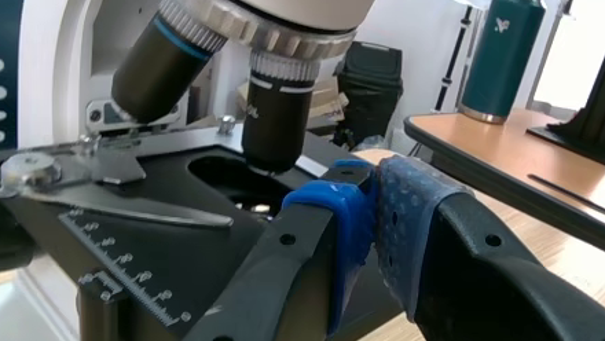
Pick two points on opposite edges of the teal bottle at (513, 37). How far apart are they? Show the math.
Physical span ≈ 9.1 cm
Endpoints: (486, 28), (533, 44)
Span in the image = √((533 − 486)² + (44 − 28)²) = 50 px
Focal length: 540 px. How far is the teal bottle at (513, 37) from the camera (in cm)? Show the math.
Distance = focal length × physical span / span in the image = 540 × 9.1 / 50 = 98.3 cm
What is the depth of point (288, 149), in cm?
18.5
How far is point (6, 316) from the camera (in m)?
0.278
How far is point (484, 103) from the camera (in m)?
1.052
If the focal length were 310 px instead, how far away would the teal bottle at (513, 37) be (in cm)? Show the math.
Distance = focal length × physical span / span in the image = 310 × 9.1 / 50 = 56.4 cm
